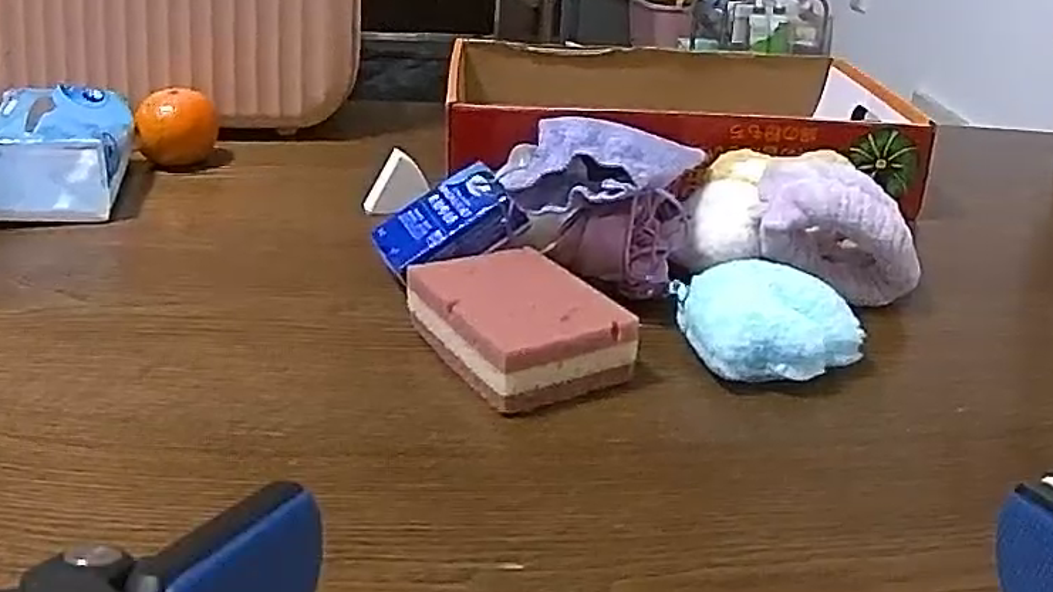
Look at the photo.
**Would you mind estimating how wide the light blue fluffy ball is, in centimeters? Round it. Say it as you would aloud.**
nine centimetres

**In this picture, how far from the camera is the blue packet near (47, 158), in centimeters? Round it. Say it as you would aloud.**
fifty-nine centimetres

